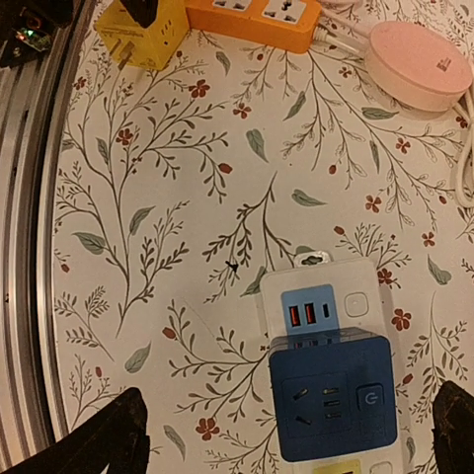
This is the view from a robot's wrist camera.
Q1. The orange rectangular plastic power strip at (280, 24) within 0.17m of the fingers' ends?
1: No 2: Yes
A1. 1

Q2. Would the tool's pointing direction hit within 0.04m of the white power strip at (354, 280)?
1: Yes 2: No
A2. 2

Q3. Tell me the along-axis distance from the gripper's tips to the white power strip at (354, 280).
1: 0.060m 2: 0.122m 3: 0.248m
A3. 2

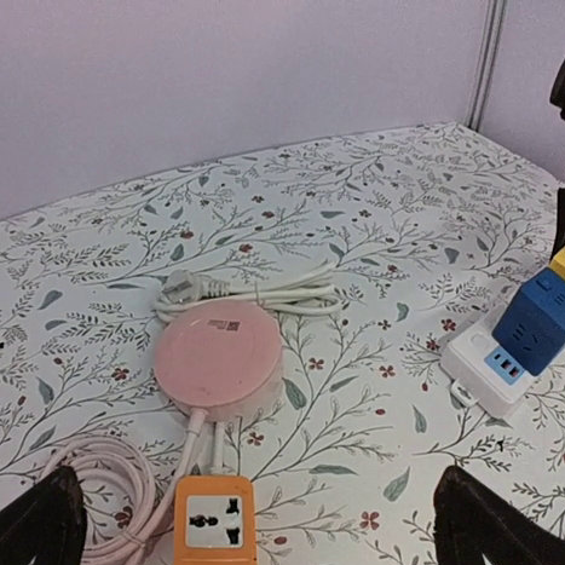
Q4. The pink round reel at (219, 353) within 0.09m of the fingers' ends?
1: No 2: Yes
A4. 1

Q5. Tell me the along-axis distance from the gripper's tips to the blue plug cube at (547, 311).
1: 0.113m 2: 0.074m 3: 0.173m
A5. 3

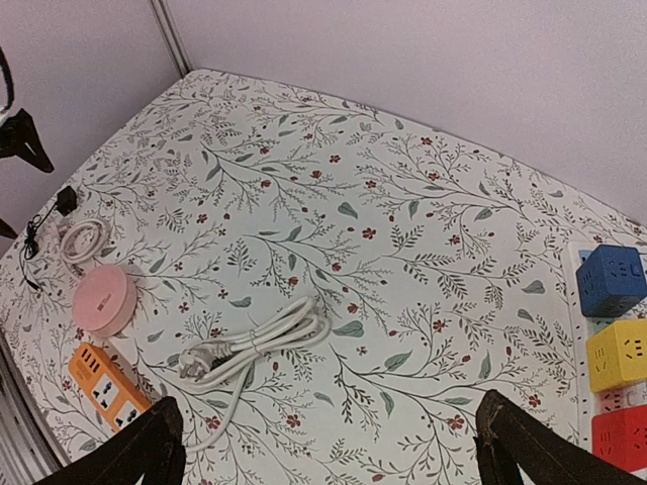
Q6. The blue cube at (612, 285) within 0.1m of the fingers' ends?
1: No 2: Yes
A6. 1

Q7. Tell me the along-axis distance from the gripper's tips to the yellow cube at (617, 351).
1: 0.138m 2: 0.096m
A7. 2

